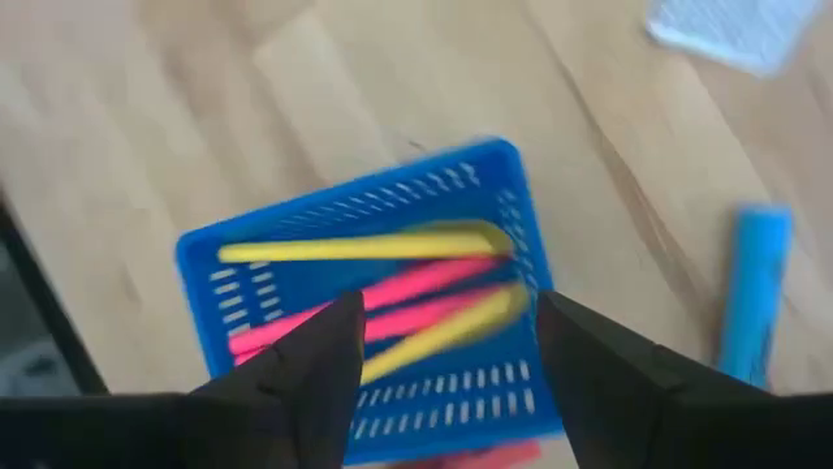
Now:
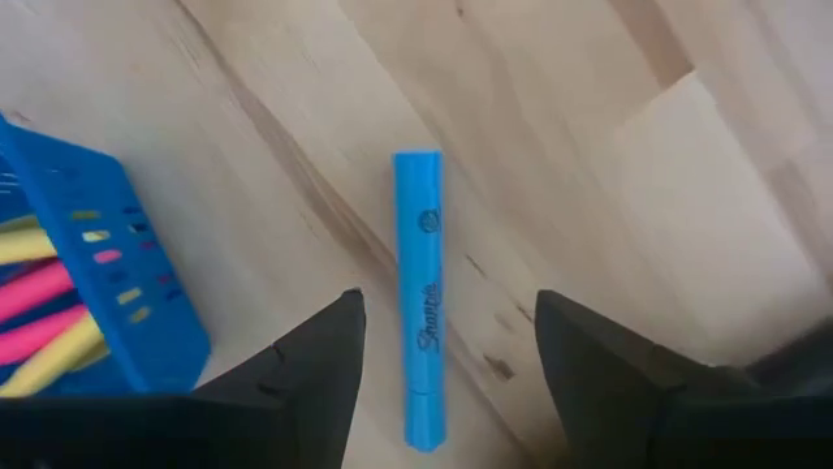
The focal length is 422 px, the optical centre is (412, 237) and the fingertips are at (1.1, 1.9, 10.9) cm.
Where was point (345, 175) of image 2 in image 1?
[681, 218]
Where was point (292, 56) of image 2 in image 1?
[653, 120]
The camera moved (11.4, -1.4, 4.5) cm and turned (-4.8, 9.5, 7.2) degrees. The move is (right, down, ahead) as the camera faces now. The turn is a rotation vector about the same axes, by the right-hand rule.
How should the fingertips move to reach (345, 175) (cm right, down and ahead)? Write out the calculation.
Same point in image 1: (681, 218)
Lens distortion: small
Without the rotation = (681, 218) rotated by (4.8, -9.5, -7.2) degrees = (587, 158)
Disparity in x = 587 − 345 = 242 px
Pixels from centre = 587 − 412 = 175 px
Depth = (focal length × move right − pixels from centre × move ahead) ÷ disparity = (422 × 11.4 − 175 × 4.5) ÷ 242 = (4810.8 − 787.5) ÷ 242 = 4023.3 ÷ 242 = 16.6 cm
Right of the camera = (x − centre x) × depth ÷ focal length = (345 − 412) × 16.6 ÷ 422 = -2.6 cm
Down from the camera = (y − centre y) × depth ÷ focal length = (175 − 237) × 16.6 ÷ 422 = -2.4 cm
From the fingertips = (right, down, depth) − fingertips = (-2.6, -2.4, 16.6) − (1.1, 1.9, 10.9) = (-3.7, -4.3, 5.7) cm
Between the fingers? no
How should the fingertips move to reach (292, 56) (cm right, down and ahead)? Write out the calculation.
Same point in image 1: (653, 120)
Lens distortion: small
Without the rotation = (653, 120) rotated by (4.8, -9.5, -7.2) degrees = (556, 67)
Disparity in x = 556 − 292 = 264 px
Pixels from centre = 556 − 412 = 144 px
Depth = (focal length × move right − pixels from centre × move ahead) ÷ disparity = (422 × 11.4 − 144 × 4.5) ÷ 264 = (4810.8 − 648) ÷ 264 = 4162.8 ÷ 264 = 15.8 cm
Right of the camera = (x − centre x) × depth ÷ focal length = (292 − 412) × 15.8 ÷ 422 = -4.5 cm
Down from the camera = (y − centre y) × depth ÷ focal length = (56 − 237) × 15.8 ÷ 422 = -6.8 cm
From the fingertips = (right, down, depth) − fingertips = (-4.5, -6.8, 15.8) − (1.1, 1.9, 10.9) = (-5.6, -8.7, 4.9) cm
Between the fingers? no
